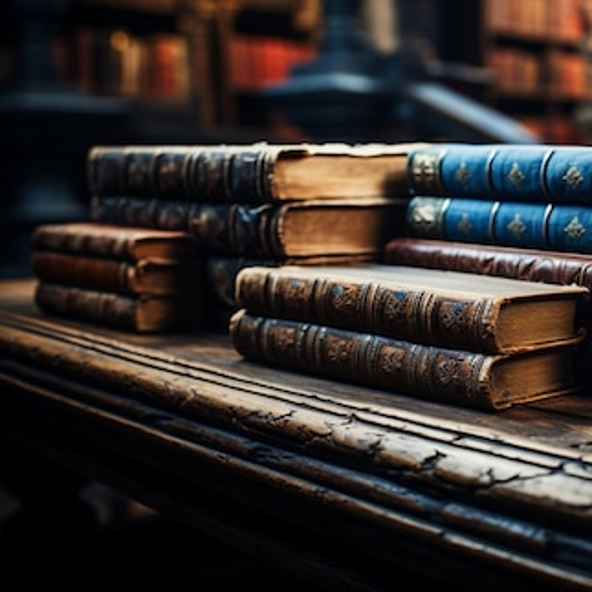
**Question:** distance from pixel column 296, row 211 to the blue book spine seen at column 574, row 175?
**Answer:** 23.5 centimeters.

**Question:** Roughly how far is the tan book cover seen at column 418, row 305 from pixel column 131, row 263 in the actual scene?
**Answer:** 36.2 centimeters.

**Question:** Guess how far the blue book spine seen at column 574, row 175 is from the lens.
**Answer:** 113.7 centimeters.

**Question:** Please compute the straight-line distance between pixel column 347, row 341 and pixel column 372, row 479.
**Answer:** 17.5 centimeters.

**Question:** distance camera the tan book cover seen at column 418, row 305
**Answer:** 107.1 centimeters.

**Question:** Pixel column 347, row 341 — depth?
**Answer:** 112.6 centimeters.

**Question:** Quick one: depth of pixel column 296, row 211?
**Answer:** 126.0 centimeters.

